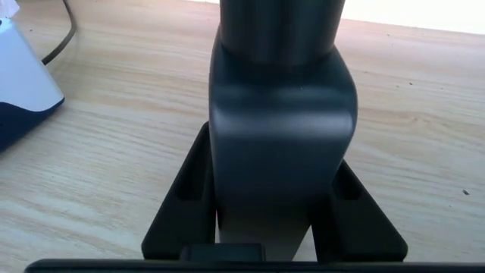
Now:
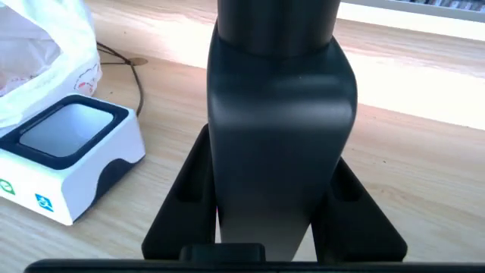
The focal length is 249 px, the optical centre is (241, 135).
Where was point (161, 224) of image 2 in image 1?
on the gripper
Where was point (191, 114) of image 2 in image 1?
[145, 48]
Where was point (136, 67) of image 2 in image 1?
[70, 0]
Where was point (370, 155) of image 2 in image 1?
[391, 76]
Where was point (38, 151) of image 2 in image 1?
out of view
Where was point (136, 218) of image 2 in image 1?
[43, 192]
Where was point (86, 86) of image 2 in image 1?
out of view
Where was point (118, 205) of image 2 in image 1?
[17, 175]
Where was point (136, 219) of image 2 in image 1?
[45, 194]
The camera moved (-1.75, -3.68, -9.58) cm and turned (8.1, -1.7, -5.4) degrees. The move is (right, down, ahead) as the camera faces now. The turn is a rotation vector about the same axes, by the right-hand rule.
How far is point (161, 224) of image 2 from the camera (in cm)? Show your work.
Match in image 1: it moves with the camera, so can't triangulate
Depth by eye ~ 7.3 cm
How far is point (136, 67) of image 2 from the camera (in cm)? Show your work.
Match in image 1: (70, 0)
Lens distortion: small
With the camera's turn undone = (70, 0) rotated by (-8.1, 1.7, 5.4) degrees = (102, 31)
Shift in y = 31 - 67 = -36 px
Pixels from centre = 31 - 135 = -104 px
Depth = (focal length * move down - pixels from centre * move ahead) / shift = (249 * (-3.68) - (-104) * (-9.58)) / (-36) = (-916.32 - 996.32) / (-36) = -1912.64 / (-36) = 53.1 cm
